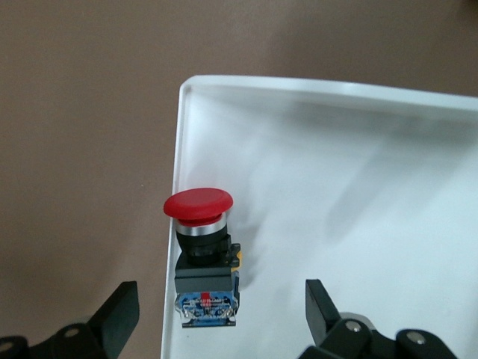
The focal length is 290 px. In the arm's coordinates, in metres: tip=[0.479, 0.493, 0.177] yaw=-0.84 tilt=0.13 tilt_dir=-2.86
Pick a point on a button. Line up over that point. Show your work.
Button: pixel (199, 252)
Going straight down, the gripper lands at: (229, 243)
Offset right in the picture ≈ -0.020 m
Offset up in the picture ≈ -0.002 m
Picture right, in the arm's axes = (cos(yaw), sin(yaw)) = (cos(-0.84), sin(-0.84)) = (0.667, -0.745)
Picture up, in the arm's axes = (-sin(yaw), cos(yaw)) = (0.745, 0.667)
Move = offset right · picture right + offset up · picture up = -0.020 · (0.667, -0.745) + (-0.002) · (0.745, 0.667) = (-0.015, 0.014) m
Goal = tip + move = (0.479, 0.493) + (-0.015, 0.014) = (0.464, 0.507) m
Distance to move = √((-0.015)² + 0.014²) = 0.021 m
Lined up to begin with (within 0.02 m)? 0.021 ≥ 0.02, so no
